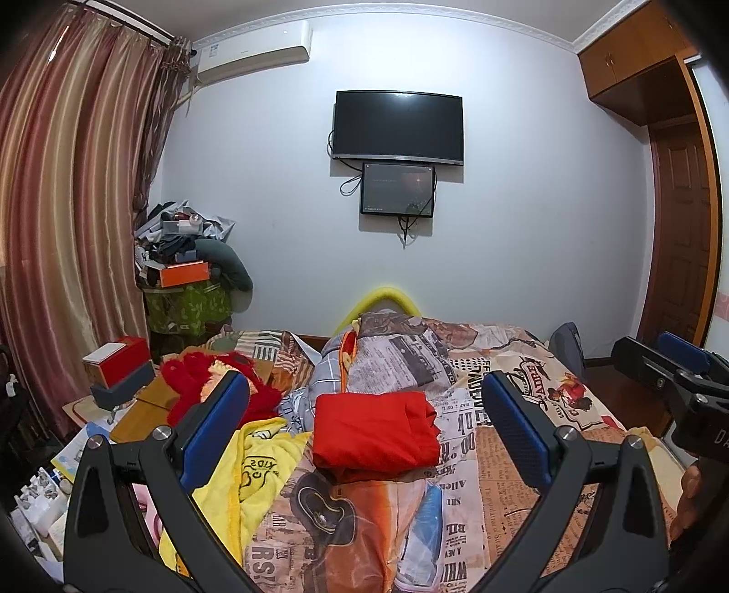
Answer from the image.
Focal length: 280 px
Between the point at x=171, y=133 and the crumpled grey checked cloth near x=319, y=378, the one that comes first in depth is the crumpled grey checked cloth near x=319, y=378.
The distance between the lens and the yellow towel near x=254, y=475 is 32.9 cm.
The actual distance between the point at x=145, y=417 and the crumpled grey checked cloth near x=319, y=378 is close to 45.4 cm.
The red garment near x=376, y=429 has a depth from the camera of 44.5 cm.
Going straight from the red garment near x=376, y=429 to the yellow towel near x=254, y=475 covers 22.0 cm.
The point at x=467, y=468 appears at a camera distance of 36.3 cm.
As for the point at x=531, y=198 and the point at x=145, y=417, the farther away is the point at x=531, y=198.
